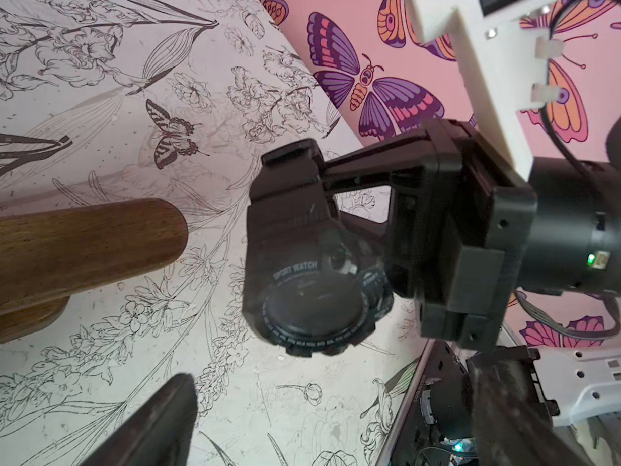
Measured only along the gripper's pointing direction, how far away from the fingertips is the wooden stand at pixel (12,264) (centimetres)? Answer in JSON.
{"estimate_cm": 9.0}
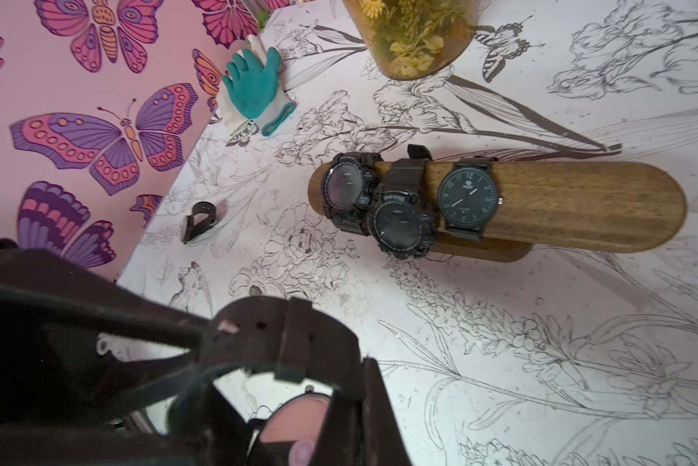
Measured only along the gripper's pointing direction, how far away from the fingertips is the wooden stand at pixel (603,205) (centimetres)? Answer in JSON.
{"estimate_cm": 9.1}
